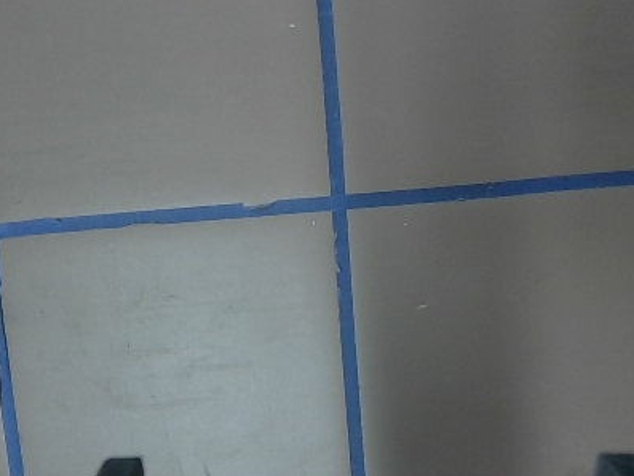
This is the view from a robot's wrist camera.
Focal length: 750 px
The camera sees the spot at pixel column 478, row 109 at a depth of 48.7 centimetres.
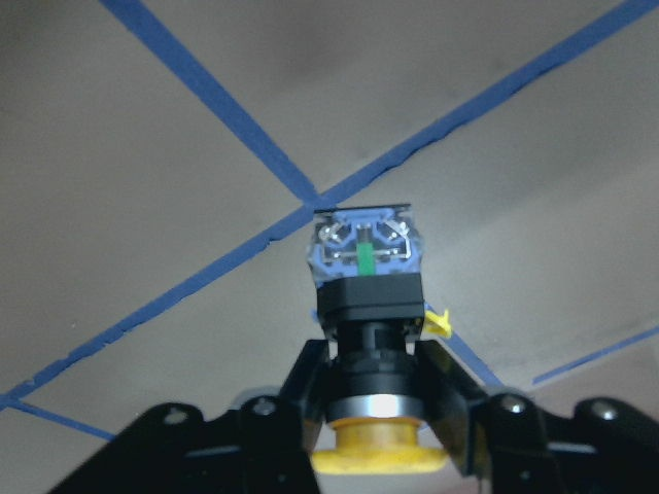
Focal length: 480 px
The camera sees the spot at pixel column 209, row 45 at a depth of 16.6 centimetres.
